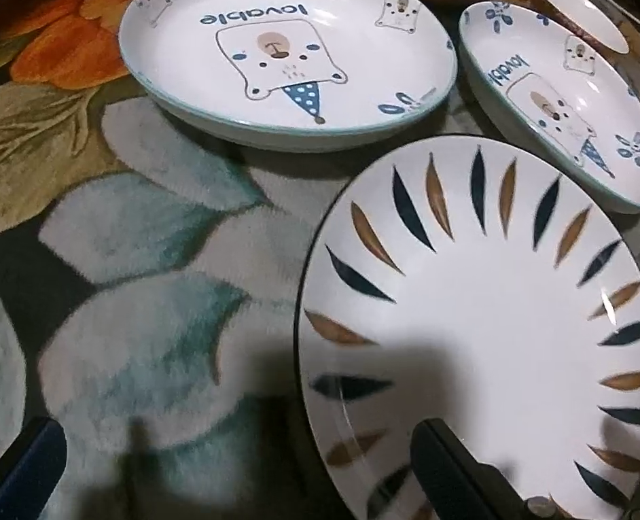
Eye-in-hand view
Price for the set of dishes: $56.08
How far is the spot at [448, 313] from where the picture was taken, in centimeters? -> About 18.2 cm
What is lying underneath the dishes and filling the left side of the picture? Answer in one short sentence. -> It is a cloth with a large floral pattern.
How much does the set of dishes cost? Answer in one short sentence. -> The set of dishes costs $56.08.
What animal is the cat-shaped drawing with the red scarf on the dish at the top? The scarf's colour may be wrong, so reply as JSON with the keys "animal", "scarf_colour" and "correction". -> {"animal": "bear", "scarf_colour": "blue with white dots", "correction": "The drawing is a bear, not a cat, and its scarf is blue with white dots, not red."}
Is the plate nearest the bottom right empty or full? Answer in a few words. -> It is empty.
